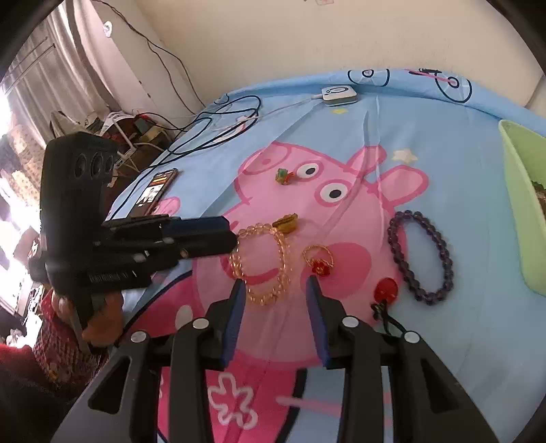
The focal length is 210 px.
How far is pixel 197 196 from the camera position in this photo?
0.260 meters

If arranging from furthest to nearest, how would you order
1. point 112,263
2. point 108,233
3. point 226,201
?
point 226,201 > point 108,233 > point 112,263

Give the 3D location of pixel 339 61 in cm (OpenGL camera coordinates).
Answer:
(12.7, 33.8, -29.7)

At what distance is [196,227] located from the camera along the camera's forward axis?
6.53 inches

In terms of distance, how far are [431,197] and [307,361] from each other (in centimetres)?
15.3

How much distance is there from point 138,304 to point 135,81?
2.367ft

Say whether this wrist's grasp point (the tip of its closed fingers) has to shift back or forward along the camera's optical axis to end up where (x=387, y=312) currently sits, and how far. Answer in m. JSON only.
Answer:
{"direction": "back", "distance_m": 0.026}

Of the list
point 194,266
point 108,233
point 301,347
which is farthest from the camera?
point 194,266

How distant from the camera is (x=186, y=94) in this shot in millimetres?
573

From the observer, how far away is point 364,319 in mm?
109

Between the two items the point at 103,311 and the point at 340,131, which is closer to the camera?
the point at 103,311

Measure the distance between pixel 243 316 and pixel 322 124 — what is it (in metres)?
0.259

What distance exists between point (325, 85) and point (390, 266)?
382 mm

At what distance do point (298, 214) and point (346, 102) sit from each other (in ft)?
0.812

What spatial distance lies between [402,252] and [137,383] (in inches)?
6.06

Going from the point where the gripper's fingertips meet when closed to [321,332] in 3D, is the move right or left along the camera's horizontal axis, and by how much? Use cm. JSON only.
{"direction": "right", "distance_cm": 1.7}

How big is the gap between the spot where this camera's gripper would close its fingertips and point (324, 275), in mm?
33

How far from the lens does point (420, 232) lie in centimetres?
12.4

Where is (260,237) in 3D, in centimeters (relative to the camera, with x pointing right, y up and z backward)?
(-1.2, -0.3, -17.7)

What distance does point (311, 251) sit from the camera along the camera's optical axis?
15.0 cm

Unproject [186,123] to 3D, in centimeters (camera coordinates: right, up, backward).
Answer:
(-31.7, 39.2, -63.0)

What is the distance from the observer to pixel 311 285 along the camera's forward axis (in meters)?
0.110

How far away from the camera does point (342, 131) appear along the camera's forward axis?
0.232m

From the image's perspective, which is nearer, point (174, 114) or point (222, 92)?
point (222, 92)

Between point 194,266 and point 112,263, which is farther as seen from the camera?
point 194,266

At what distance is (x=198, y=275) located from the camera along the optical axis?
0.586ft

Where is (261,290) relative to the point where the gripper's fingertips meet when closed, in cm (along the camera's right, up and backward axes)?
(-1.1, -0.4, -1.8)
